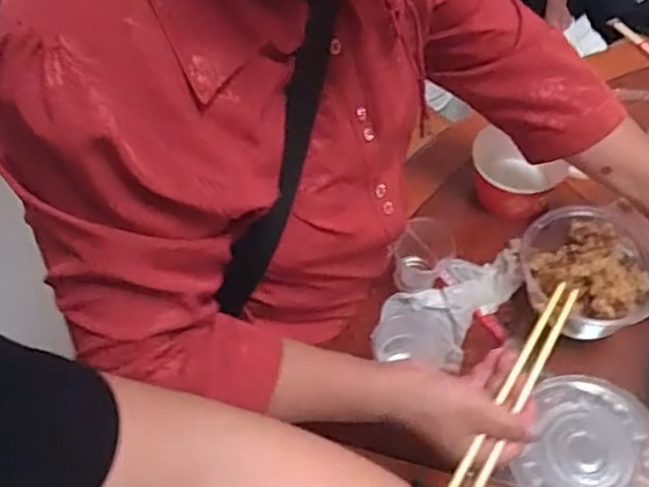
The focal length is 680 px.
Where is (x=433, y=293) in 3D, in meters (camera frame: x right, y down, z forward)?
(0.120, 0.054, 0.747)

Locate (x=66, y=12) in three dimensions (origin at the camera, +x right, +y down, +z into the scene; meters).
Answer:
(-0.146, -0.131, 0.385)

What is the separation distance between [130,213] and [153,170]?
33mm

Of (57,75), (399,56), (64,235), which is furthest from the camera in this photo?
(399,56)

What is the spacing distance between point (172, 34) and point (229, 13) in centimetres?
3.8

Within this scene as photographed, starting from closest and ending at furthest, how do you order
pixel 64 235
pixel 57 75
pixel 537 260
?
pixel 57 75 < pixel 64 235 < pixel 537 260

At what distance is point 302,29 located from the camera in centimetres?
45.5

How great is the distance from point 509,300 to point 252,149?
1.333ft

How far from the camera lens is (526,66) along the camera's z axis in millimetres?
634

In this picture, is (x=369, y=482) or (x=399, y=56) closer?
(x=369, y=482)

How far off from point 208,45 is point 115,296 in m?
0.179

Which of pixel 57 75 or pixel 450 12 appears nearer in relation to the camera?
pixel 57 75

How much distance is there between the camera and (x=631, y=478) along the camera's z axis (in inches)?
23.73

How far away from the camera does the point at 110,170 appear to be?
1.315 ft

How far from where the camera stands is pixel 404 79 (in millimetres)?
587

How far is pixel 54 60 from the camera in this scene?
1.252 ft

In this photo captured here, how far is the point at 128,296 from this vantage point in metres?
0.466

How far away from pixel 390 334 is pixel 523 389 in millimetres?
176

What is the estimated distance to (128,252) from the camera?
17.54 inches

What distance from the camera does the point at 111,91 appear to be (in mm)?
393

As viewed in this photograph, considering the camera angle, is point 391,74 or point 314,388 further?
point 391,74

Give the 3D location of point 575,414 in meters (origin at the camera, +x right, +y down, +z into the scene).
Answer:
(0.234, 0.159, 0.630)

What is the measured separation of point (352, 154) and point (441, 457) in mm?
249
